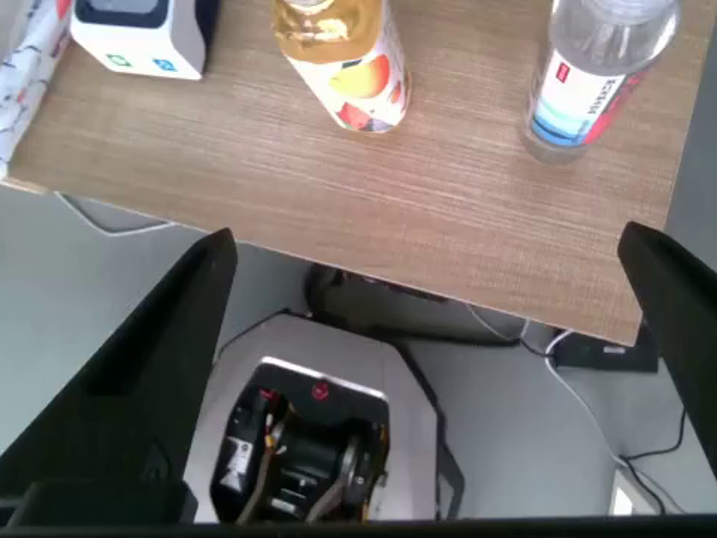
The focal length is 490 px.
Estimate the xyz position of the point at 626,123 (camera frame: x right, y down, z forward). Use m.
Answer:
(0.204, -0.111, 0.360)

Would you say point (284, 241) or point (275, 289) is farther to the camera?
point (275, 289)

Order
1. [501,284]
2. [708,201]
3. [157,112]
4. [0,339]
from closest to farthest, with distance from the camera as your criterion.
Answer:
[501,284] < [157,112] < [708,201] < [0,339]

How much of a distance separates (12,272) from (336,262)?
4.219ft

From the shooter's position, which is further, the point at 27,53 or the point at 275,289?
the point at 275,289

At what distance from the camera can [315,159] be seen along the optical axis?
1.390ft

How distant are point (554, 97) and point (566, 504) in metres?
0.977

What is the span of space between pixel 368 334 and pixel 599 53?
0.945 meters

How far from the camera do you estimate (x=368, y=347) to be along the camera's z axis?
1.016m

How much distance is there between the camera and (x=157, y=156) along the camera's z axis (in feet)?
1.525

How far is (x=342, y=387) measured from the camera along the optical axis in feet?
3.046

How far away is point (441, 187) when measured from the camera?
393mm

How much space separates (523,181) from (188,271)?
1.076 feet

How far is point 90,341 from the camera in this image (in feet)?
4.138

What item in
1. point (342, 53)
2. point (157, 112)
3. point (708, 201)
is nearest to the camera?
point (342, 53)

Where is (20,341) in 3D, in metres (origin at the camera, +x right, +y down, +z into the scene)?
(-0.866, 0.186, 1.301)

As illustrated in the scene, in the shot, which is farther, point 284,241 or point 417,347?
point 417,347

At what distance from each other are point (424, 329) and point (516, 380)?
22.4 cm

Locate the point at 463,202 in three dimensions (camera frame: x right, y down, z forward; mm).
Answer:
(84, -53, 388)

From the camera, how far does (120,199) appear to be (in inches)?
18.48

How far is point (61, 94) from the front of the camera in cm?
49.6

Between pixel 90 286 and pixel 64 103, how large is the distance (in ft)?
2.972

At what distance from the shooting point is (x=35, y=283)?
131.8 centimetres
